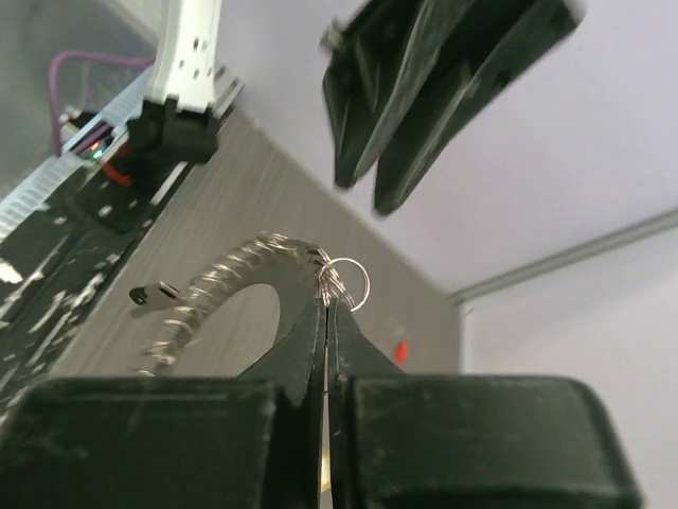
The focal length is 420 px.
1. I want to know how far point x=616, y=356 is from the camera. A rough figure will do.
The distance between the lens and point x=616, y=356 is 73 centimeters.
2. Quick check: how far is point x=408, y=251 from point x=600, y=258? A rough figure will do.
The real-world distance between point x=408, y=251 and point x=600, y=258 is approximately 41 centimeters.
3. In this picture, how far from the camera is point x=587, y=30? A rough figure will do.
The picture puts point x=587, y=30 at a depth of 60 centimeters.
4. For this photo, is point x=600, y=258 or point x=400, y=45 closer to the camera?
Of point x=600, y=258 and point x=400, y=45, the camera is closer to point x=400, y=45.
